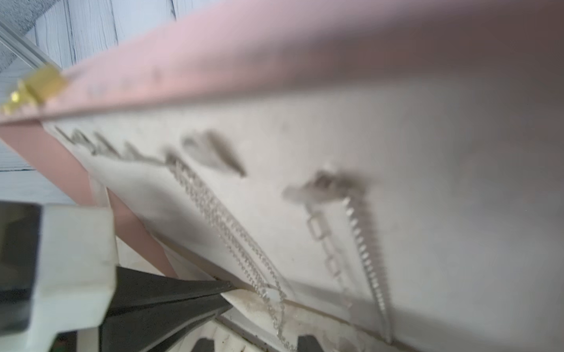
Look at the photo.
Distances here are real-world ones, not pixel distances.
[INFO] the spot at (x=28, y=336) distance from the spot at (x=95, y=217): 3.5 cm.
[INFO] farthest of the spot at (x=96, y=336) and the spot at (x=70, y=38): The spot at (x=70, y=38).
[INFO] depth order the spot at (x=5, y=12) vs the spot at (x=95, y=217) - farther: The spot at (x=5, y=12).
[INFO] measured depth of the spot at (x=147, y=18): 45.1 cm.
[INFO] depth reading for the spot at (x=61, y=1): 46.2 cm.
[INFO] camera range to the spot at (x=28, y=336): 6.4 cm.
